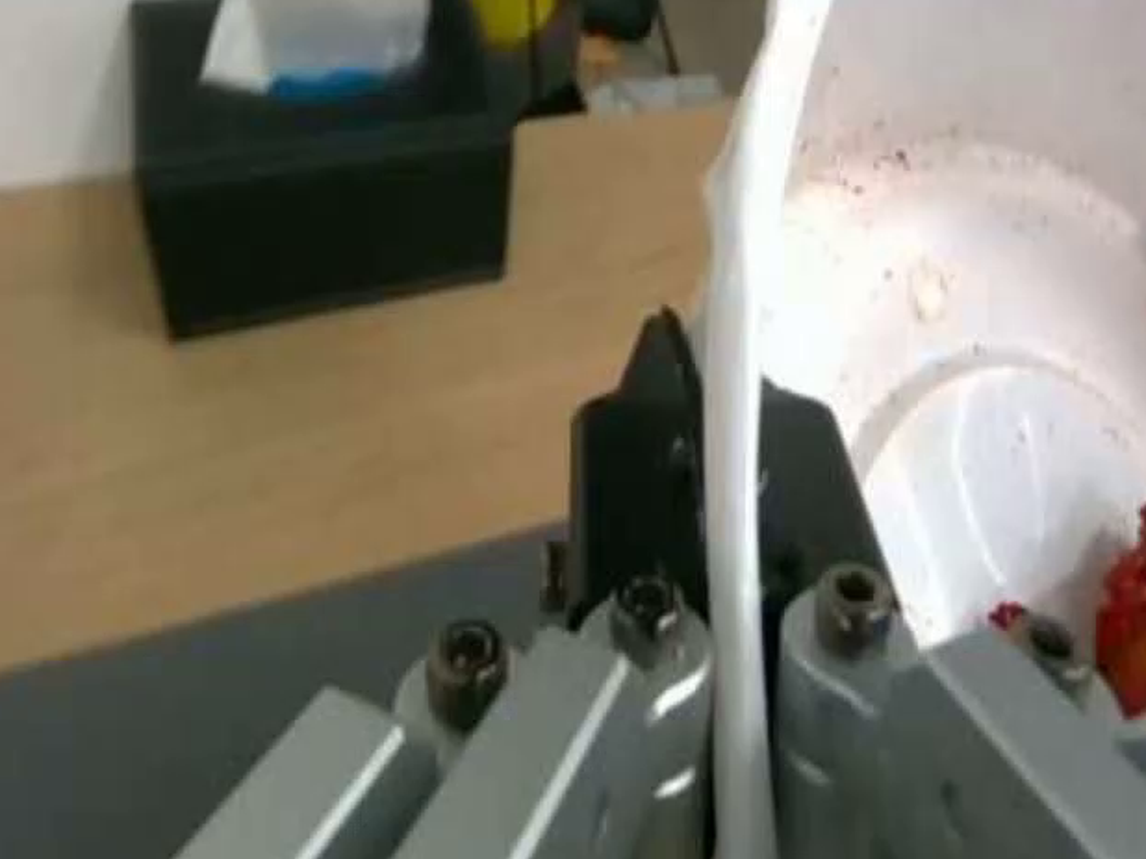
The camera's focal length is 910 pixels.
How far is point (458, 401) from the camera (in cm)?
55.2
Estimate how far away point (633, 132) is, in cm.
72.0
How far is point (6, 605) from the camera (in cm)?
44.6
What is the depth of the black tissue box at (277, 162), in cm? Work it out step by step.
Real span ≈ 20.6 cm
Edge pixels: (136, 168), (510, 154)
Apparent span = √((510 - 136)² + (168 - 154)²) = 374 px
Depth = focal length · real span / apparent span = 910 · 20.6 / 374 = 50.1 cm
